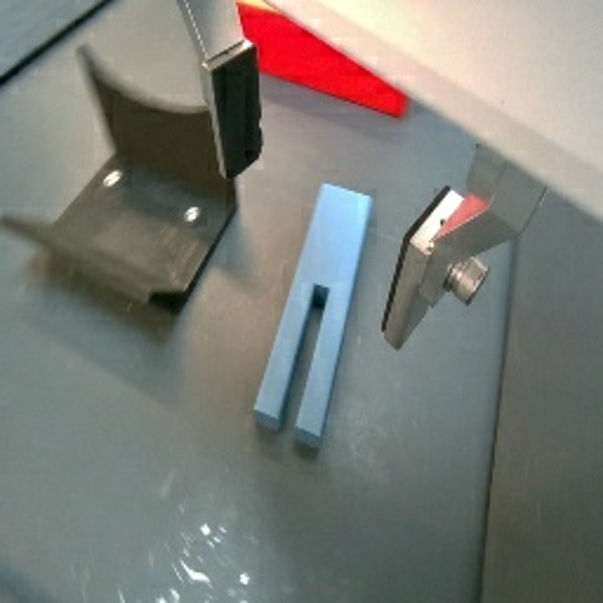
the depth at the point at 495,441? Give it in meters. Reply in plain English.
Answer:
The depth is 0.207 m.
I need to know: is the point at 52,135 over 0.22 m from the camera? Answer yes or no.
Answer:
Yes
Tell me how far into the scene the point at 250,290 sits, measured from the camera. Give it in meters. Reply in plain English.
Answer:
Depth: 0.261 m.
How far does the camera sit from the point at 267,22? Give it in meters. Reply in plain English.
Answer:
About 0.355 m from the camera.
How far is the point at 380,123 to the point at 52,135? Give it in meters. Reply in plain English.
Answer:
I'd say 0.306 m.
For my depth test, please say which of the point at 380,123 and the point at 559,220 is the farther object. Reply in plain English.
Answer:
The point at 380,123 is further away.
